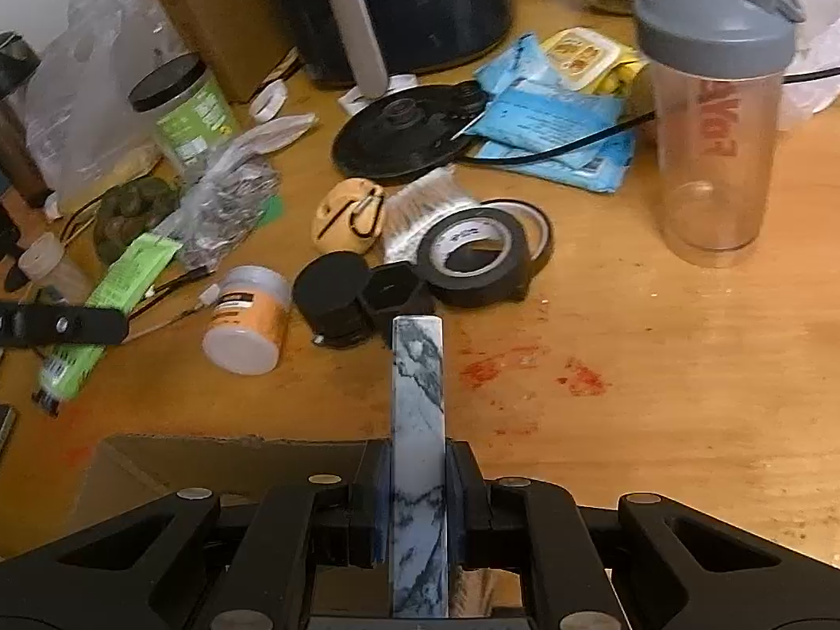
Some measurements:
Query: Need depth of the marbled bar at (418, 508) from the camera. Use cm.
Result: 12.0 centimetres
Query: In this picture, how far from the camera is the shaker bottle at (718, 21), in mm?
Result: 232 millimetres
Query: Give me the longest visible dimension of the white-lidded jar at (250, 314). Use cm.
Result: 7.8 centimetres
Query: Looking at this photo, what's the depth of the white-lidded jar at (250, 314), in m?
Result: 0.404 metres
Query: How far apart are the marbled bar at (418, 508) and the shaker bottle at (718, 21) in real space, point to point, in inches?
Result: 10.4 inches
